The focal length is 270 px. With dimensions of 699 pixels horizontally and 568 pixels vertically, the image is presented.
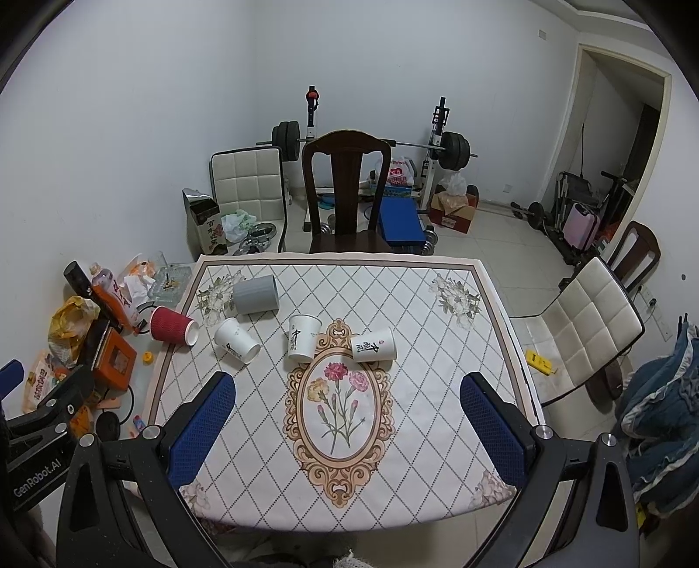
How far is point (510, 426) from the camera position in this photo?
0.227 ft

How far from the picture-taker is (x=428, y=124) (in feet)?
6.299

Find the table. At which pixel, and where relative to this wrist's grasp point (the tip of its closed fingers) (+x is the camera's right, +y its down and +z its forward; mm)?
(437,280), offset (262, -85, 628)

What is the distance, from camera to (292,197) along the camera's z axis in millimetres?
2422

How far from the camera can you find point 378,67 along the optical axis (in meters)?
1.526

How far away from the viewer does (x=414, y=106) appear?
179.4 centimetres

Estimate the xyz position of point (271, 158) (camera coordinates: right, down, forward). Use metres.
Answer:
(-0.400, -0.727, 1.250)

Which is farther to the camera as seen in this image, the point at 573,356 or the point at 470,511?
the point at 573,356

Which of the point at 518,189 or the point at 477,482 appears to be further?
the point at 518,189

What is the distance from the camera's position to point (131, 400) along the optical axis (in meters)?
0.465

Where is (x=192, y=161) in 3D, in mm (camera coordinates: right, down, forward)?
(-759, -663, 1045)

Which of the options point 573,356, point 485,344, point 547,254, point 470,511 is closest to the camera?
point 470,511

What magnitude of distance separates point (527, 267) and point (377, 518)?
7.606 feet

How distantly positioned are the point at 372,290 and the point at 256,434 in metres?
0.460

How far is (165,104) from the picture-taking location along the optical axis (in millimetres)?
696

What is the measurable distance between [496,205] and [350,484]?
3038 mm

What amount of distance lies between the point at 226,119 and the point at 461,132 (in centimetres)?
196.3

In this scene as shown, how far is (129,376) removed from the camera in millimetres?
500
